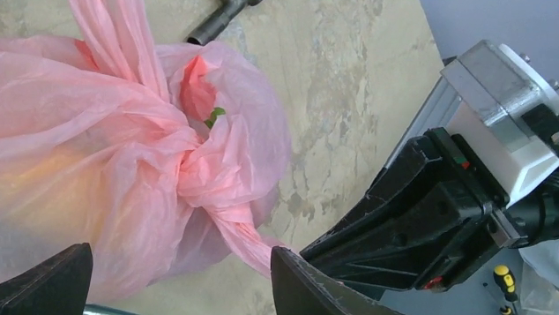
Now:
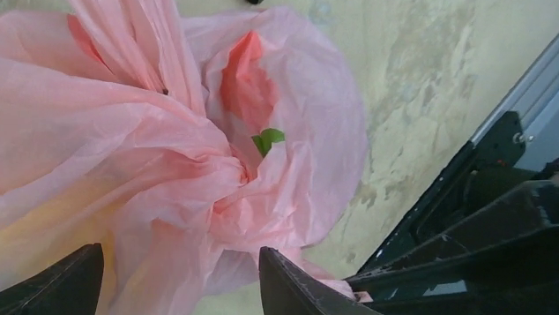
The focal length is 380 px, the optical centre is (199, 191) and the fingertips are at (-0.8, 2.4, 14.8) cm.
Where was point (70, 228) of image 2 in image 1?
[73, 174]
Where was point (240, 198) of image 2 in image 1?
[198, 157]
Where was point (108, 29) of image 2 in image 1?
[104, 42]
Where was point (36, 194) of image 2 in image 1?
[53, 135]
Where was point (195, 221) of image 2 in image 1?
[167, 168]
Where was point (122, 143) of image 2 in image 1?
[114, 110]
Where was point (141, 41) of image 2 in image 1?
[126, 52]
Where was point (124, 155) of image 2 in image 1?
[113, 125]
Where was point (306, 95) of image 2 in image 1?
[241, 97]
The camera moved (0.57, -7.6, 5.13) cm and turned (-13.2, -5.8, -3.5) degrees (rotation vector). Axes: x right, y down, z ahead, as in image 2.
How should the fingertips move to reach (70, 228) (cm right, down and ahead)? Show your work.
Match in image 1: (73, 174)
Lens distortion: small
Corrected for the turn = (73, 174) rotated by (13.2, 5.8, 3.5) degrees = (114, 79)
Disparity in y = 79 - 228 = -149 px
Pixels from centre = 79 - 191 = -112 px
Depth = (focal length × move down - pixels from centre × move ahead) / disparity = (380 × (-7.6) - (-112) × 5.13) / (-149) = (-2888 - (-574.56)) / (-149) = -2313.44 / (-149) = 15.5 cm
Right of the camera = (x - centre x) × depth / focal length = (70 - 199) × 15.5 / 380 = -5.3 cm
Down from the camera = (y - centre y) × depth / focal length = (228 - 191) × 15.5 / 380 = 1.5 cm
From the fingertips = (right, down, depth) - fingertips = (-5.3, 1.5, 15.5) - (-0.8, 2.4, 14.8) = (-4.5, -0.9, 0.7) cm
Between the fingers? maybe
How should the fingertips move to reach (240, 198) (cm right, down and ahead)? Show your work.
Match in image 1: (198, 157)
Lens distortion: small
Corrected for the turn = (198, 157) rotated by (13.2, 5.8, 3.5) degrees = (243, 66)
Disparity in y = 66 - 198 = -132 px
Pixels from centre = 66 - 191 = -125 px
Depth = (focal length × move down - pixels from centre × move ahead) / disparity = (380 × (-7.6) - (-125) × 5.13) / (-132) = (-2888 - (-641.25)) / (-132) = -2246.75 / (-132) = 17.0 cm
Right of the camera = (x - centre x) × depth / focal length = (240 - 199) × 17.0 / 380 = 1.8 cm
Down from the camera = (y - centre y) × depth / focal length = (198 - 191) × 17.0 / 380 = 0.3 cm
From the fingertips = (right, down, depth) - fingertips = (1.8, 0.3, 17.0) - (-0.8, 2.4, 14.8) = (2.6, -2.1, 2.2) cm
Between the fingers? no
